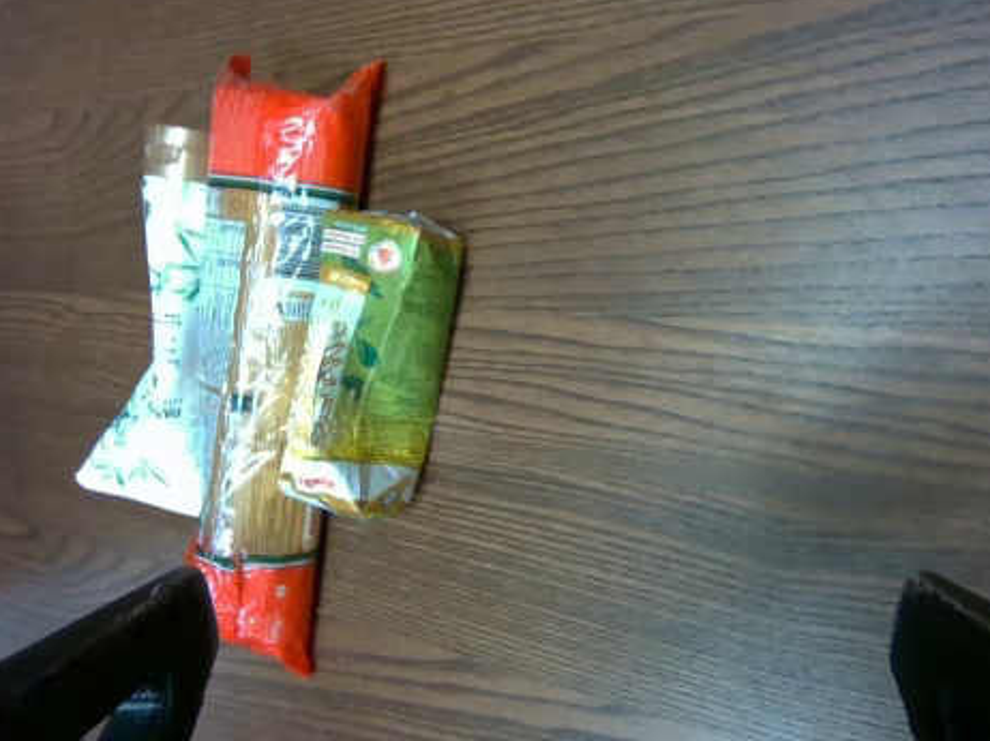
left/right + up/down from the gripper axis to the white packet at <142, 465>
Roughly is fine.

Go 229 mm to the left and 144 mm down.

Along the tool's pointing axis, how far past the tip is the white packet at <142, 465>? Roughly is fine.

Approx. 248 mm.

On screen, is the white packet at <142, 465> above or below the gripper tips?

In the shot, the white packet at <142, 465> is above the gripper tips.

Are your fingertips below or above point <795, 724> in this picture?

In the picture, the fingertips are above point <795, 724>.

